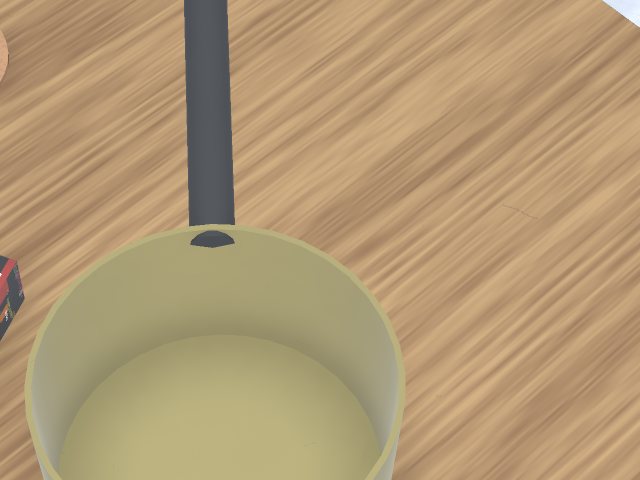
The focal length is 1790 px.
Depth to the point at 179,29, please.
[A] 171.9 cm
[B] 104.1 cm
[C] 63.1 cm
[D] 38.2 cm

B

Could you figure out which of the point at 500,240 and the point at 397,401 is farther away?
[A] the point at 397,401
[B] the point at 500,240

B

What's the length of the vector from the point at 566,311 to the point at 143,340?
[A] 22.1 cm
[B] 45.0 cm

A

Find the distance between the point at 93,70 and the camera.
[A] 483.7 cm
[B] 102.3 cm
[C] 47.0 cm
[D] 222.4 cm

B

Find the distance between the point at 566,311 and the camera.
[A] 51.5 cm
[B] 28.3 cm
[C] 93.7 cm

C

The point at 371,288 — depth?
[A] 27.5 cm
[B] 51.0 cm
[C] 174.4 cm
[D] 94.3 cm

D

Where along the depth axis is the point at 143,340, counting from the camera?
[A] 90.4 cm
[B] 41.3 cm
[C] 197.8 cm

A

